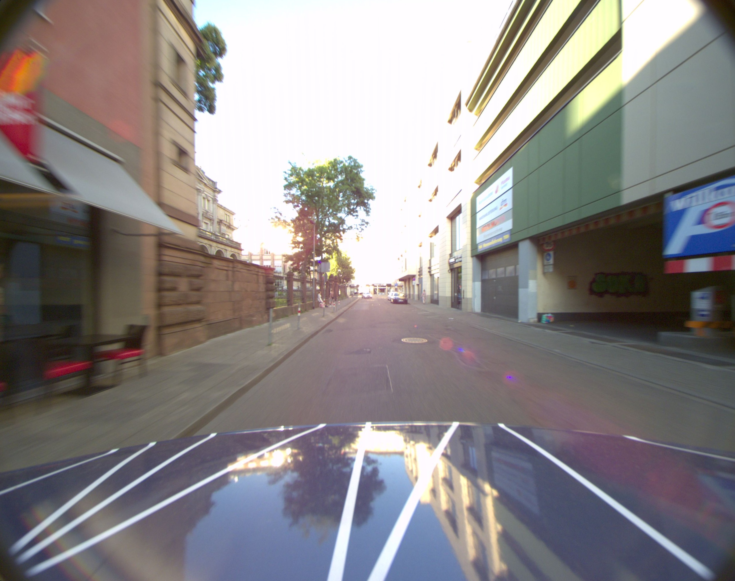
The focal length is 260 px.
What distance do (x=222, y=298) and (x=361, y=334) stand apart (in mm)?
5048

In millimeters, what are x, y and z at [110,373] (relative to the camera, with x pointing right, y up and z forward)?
(-4428, -1366, 4426)

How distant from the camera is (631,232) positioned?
12065mm

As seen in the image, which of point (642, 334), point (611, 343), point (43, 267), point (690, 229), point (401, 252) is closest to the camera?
point (43, 267)

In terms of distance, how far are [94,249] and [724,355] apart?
13541mm

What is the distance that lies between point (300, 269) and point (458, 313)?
15972mm

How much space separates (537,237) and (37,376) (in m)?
14.5

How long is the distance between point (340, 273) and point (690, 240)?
4277cm

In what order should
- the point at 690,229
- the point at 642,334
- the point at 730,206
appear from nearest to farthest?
the point at 730,206, the point at 690,229, the point at 642,334

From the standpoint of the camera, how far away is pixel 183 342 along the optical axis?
20.4 feet

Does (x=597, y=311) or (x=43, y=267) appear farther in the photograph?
(x=597, y=311)

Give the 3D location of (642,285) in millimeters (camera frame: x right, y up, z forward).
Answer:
(12809, 380, 12094)

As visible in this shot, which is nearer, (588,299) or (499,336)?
(499,336)

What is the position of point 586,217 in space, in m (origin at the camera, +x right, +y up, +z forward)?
(7.24, 2.52, 8.59)

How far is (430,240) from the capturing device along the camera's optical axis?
3178 cm

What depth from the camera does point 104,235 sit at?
433 cm

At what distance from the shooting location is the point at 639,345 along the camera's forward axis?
7556 mm

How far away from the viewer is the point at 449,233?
23.6 m

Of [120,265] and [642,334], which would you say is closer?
[120,265]

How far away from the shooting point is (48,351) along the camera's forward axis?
4.22 meters

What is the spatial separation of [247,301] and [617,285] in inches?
647

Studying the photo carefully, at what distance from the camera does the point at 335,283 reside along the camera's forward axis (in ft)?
120

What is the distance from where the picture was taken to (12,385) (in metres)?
2.92
